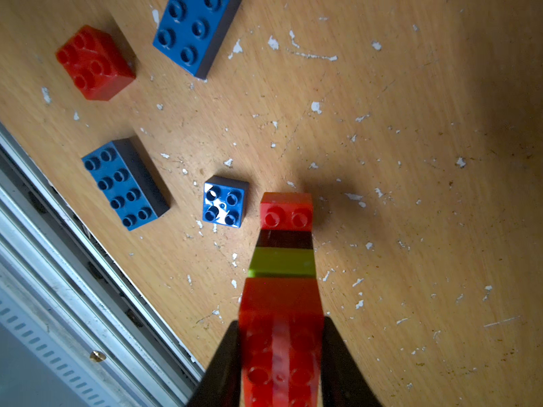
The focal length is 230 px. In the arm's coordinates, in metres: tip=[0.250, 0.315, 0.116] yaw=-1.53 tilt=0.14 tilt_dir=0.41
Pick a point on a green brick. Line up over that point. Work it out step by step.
Green brick: pixel (274, 262)
Where the gripper would land: (274, 332)
Gap right in the image ≈ -0.001 m
Gap up in the image ≈ 0.020 m
Image right, in the arm's axes = (cos(yaw), sin(yaw)) = (cos(-1.53), sin(-1.53)) = (0.041, -0.999)
Image up, in the arm's axes = (-sin(yaw), cos(yaw)) = (0.999, 0.041)
Move = gap right × image right + gap up × image up = -0.001 × (0.041, -0.999) + 0.020 × (0.999, 0.041) = (0.020, 0.002) m
Goal = tip + move = (0.250, 0.315) + (0.020, 0.002) = (0.270, 0.317) m
Distance to move = √(0.020² + 0.002²) = 0.02010 m
Already lined up (within 0.02 m)? 0.02010 ≥ 0.02, so no
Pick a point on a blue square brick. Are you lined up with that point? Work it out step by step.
Blue square brick: pixel (114, 164)
Where the gripper would land: (274, 332)
Gap right in the image ≈ -0.127 m
Gap up in the image ≈ 0.046 m
Image right, in the arm's axes = (cos(yaw), sin(yaw)) = (cos(-1.53), sin(-1.53)) = (0.041, -0.999)
Image up, in the arm's axes = (-sin(yaw), cos(yaw)) = (0.999, 0.041)
Move = gap right × image right + gap up × image up = -0.127 × (0.041, -0.999) + 0.046 × (0.999, 0.041) = (0.041, 0.129) m
Goal = tip + move = (0.250, 0.315) + (0.041, 0.129) = (0.291, 0.444) m
Distance to move = √(0.041² + 0.129²) = 0.135 m
Lined up (within 0.02 m)? 0.135 ≥ 0.02, so no
